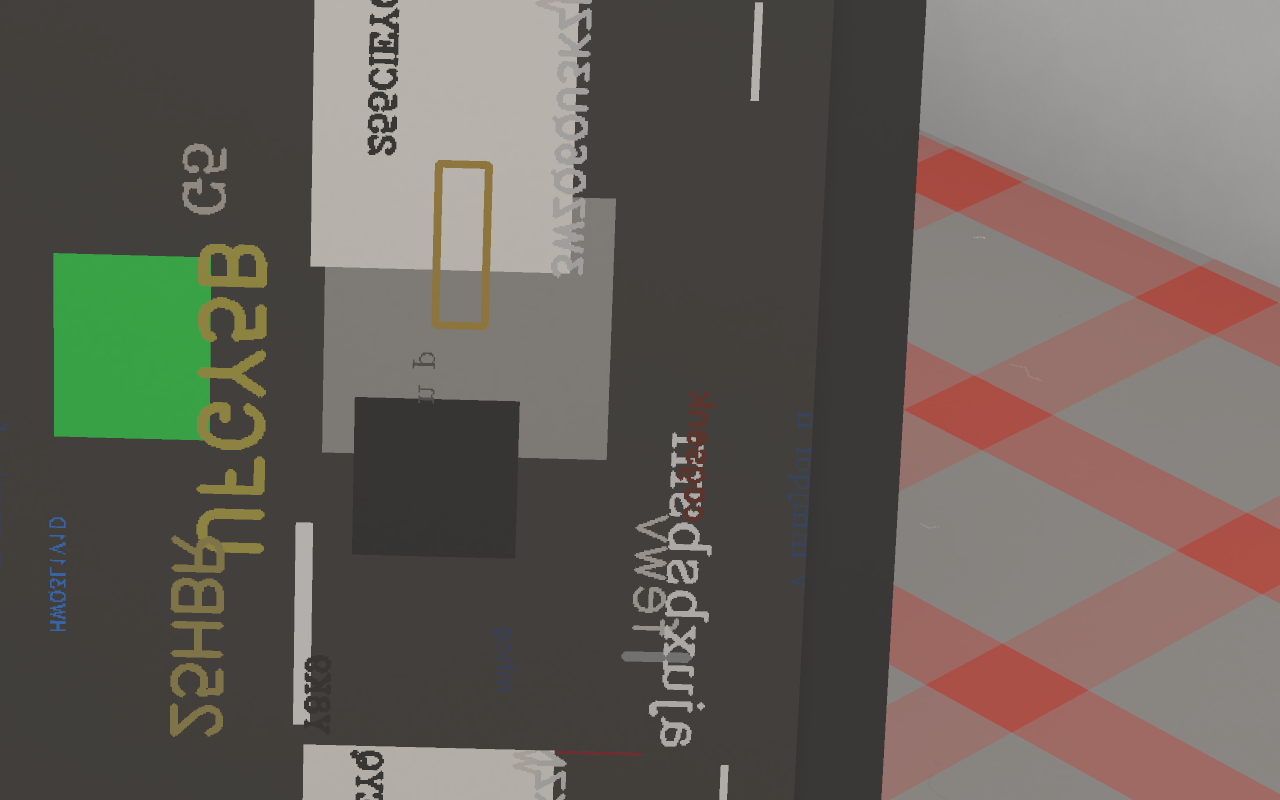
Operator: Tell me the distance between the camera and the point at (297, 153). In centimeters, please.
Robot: 51.0 cm
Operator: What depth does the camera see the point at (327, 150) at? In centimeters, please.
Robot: 51.0 cm
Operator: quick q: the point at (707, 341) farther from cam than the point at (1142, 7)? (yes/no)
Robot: No
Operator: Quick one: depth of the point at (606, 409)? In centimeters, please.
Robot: 52.0 cm
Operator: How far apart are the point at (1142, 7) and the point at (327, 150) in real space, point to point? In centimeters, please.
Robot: 29.6 cm
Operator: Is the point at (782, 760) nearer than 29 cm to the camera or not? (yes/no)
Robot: No
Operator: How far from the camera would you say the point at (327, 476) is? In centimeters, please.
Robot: 52.2 cm
